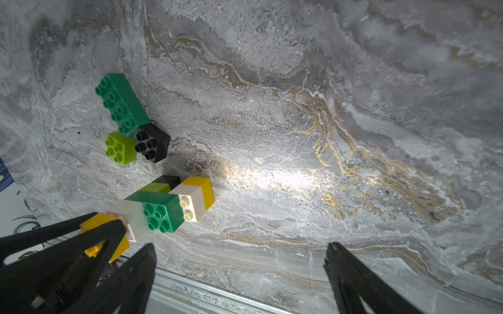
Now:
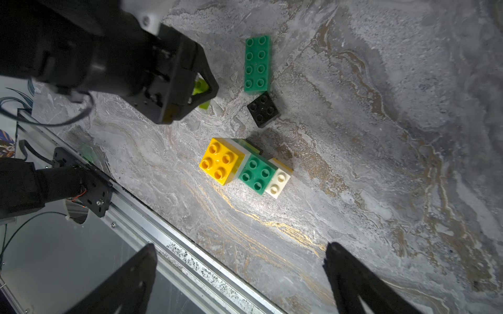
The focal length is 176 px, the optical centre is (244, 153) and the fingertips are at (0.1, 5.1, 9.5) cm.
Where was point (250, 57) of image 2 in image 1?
[106, 104]
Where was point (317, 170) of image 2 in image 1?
[227, 172]
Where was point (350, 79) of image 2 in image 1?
[197, 66]
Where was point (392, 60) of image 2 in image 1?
[217, 20]
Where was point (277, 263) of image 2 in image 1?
[249, 269]
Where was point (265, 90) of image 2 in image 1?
[137, 127]
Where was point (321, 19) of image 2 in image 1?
[140, 21]
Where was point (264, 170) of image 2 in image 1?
[158, 213]
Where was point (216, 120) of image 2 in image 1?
[134, 169]
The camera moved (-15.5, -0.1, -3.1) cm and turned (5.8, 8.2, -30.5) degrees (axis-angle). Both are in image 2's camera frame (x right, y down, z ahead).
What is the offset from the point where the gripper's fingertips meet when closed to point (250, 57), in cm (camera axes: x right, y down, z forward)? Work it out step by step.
In image 1: (106, 104)
Lens distortion: small
With the camera's turn undone = (106, 104) rotated by (-5.8, -8.2, 30.5) degrees = (114, 44)
Parallax in x = 114 − 250 = -136 px
Pixels from centre = 114 − 244 = -130 px
Depth = (focal length × move right − pixels from centre × move ahead) ÷ parallax = (176 × (-15.5) − (-130) × (-3.1)) ÷ (-136) = (-2728 − 403) ÷ (-136) = -3131 ÷ (-136) = 23.0 cm
Right of the camera ≈ 0.8 cm
Down from the camera ≈ -11.7 cm
Offset = (right, down, depth) − fingertips = (0.8, -11.7, 23.0) − (0.1, 5.1, 9.5) = (0.7, -16.8, 13.5) cm
Between the fingers? no
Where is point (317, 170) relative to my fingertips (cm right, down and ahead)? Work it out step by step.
In image 1: (227, 172)
Lens distortion: small
With the camera's turn undone = (227, 172) rotated by (-5.8, -8.2, 30.5) degrees = (189, 172)
Parallax in x = 189 − 317 = -128 px
Pixels from centre = 189 − 244 = -55 px
Depth = (focal length × move right − pixels from centre × move ahead) ÷ parallax = (176 × (-15.5) − (-55) × (-3.1)) ÷ (-128) = (-2728 − 170.5) ÷ (-128) = -2898.5 ÷ (-128) = 22.6 cm
Right of the camera ≈ 9.6 cm
Down from the camera ≈ 2.1 cm
Offset = (right, down, depth) − fingertips = (9.6, 2.1, 22.6) − (0.1, 5.1, 9.5) = (9.5, -3.0, 13.1) cm
Between the fingers? no
